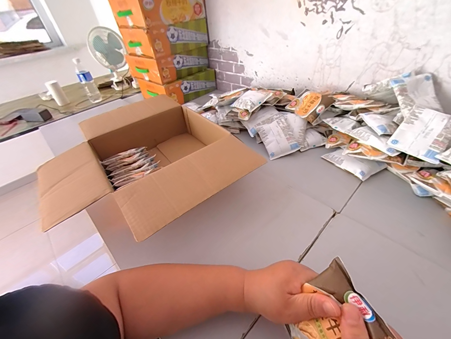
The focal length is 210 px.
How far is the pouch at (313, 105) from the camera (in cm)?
66.0
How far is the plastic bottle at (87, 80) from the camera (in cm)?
120.8
